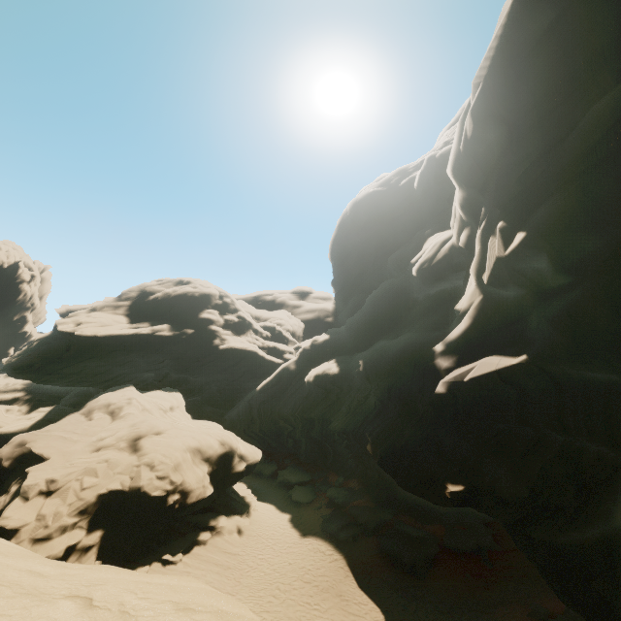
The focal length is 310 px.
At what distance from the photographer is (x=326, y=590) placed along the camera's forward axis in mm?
18188

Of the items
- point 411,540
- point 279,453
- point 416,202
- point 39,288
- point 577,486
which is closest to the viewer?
point 577,486

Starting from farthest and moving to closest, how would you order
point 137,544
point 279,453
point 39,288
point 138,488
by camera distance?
point 39,288 → point 279,453 → point 138,488 → point 137,544

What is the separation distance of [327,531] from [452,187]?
44.1m

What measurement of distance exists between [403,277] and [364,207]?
3092 cm

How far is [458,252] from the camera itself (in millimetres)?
27516

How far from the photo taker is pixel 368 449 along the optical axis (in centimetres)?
2522

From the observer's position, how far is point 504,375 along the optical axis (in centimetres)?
1689

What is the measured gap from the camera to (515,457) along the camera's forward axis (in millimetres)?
16625

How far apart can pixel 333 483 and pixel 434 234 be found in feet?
104

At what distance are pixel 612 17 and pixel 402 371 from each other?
2338 cm

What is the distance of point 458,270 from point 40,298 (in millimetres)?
88938

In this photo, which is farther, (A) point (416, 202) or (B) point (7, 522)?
(A) point (416, 202)

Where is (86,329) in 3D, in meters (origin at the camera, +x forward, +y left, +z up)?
(34.19, 24.63, -2.08)

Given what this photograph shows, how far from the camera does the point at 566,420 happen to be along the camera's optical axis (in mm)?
14672

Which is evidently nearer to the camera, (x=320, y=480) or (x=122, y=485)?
(x=122, y=485)

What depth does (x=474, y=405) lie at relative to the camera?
64.1 ft

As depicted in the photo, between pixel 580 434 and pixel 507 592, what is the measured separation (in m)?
12.1

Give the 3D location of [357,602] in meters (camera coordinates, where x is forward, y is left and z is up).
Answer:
(17.86, -2.71, -16.77)

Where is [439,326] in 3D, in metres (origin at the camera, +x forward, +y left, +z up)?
(28.97, -11.99, -1.49)

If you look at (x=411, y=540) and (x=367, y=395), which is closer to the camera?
(x=411, y=540)

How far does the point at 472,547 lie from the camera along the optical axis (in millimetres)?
20875

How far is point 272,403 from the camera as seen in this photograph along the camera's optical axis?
42.2 meters
